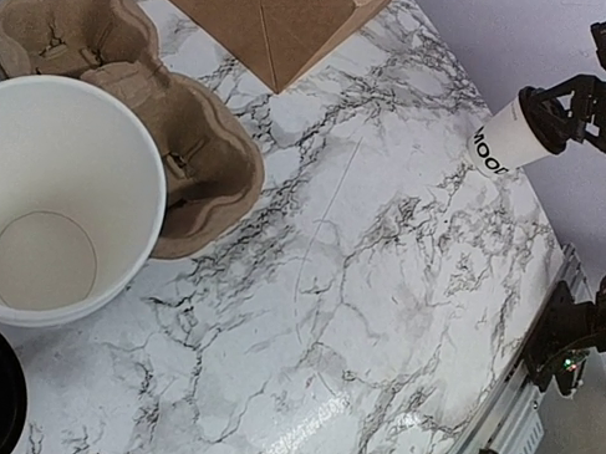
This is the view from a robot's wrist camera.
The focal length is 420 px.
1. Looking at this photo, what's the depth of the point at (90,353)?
21.4 cm.
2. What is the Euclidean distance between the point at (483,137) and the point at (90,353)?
48.3 cm.
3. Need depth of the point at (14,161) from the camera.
15.4 cm.
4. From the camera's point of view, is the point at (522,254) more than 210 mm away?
Yes.
